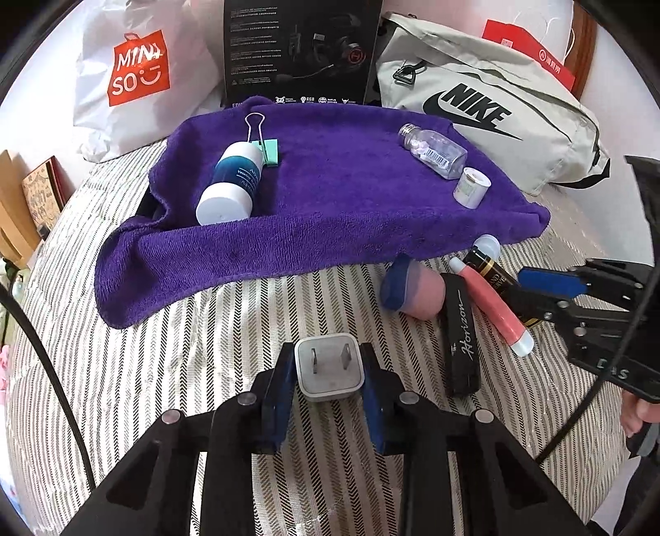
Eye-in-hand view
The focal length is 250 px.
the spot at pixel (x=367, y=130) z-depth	26.6 centimeters
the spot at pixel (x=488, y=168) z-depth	21.6 centimeters
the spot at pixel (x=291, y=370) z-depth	9.6 centimeters
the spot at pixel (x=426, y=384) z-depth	12.3 centimeters
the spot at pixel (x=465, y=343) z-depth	12.6 centimeters
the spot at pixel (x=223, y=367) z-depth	11.9 centimeters
